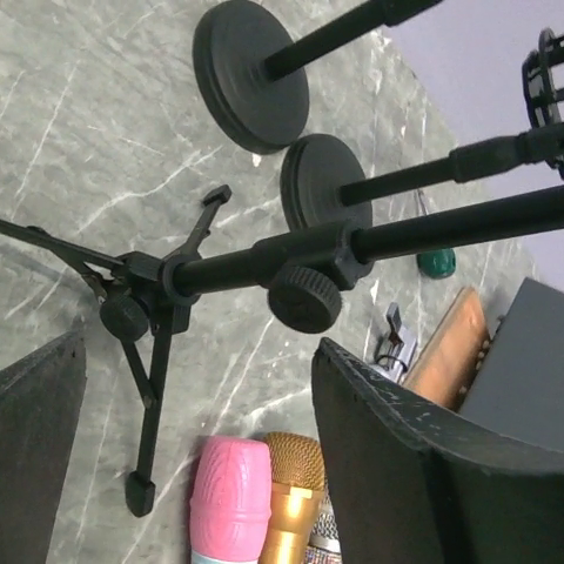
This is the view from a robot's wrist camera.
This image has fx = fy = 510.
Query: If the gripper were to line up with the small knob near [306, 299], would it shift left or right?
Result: Should be right.
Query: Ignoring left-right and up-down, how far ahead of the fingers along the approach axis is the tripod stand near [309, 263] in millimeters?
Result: That'd be 20 millimeters.
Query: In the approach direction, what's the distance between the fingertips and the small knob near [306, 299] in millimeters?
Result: About 8 millimeters along the axis.
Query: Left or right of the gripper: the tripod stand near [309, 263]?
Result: Right!
